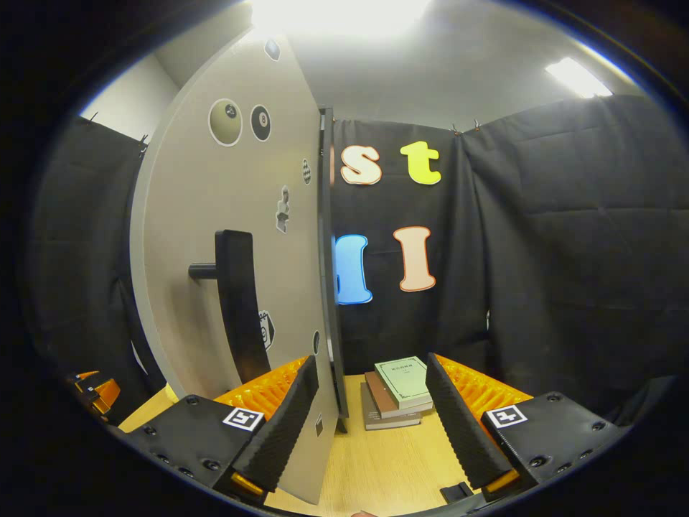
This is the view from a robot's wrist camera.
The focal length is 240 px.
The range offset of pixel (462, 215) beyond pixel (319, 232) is 17.2 in.
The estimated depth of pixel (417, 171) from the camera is 34.1 in.
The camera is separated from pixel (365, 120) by 34.2 in.
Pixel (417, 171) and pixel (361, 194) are 11.1 in apart.
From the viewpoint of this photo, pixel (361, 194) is 32.8 in away.
